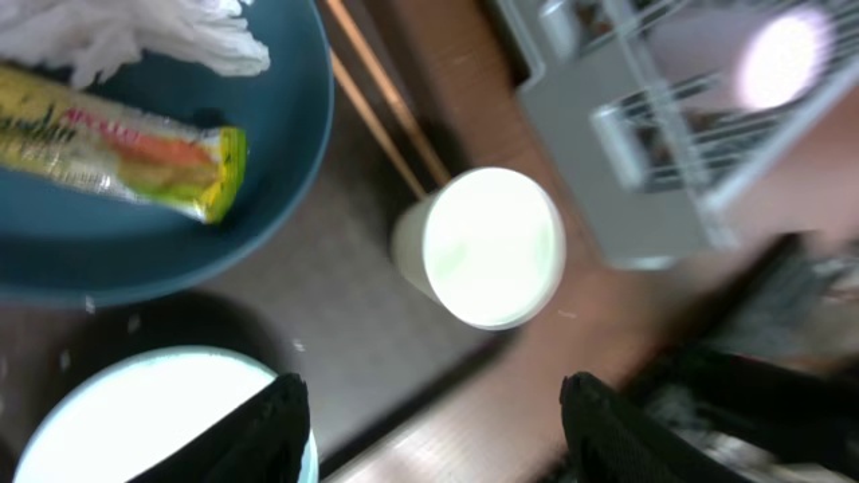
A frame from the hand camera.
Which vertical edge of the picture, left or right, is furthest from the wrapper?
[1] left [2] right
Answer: [2] right
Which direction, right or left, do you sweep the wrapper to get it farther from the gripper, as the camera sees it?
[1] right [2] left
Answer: [2] left
